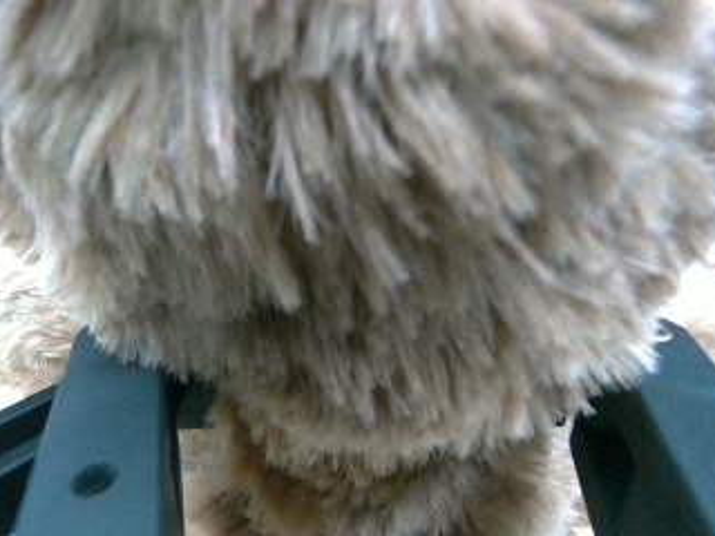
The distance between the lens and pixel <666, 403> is 7 cm.
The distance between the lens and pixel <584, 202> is 6 cm.
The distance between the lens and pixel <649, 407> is 7 cm.
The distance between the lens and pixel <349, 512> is 8 cm.
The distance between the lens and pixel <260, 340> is 7 cm.
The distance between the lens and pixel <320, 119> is 5 cm.
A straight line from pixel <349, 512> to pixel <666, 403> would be 5 cm long.
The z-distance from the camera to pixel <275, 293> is 6 cm.
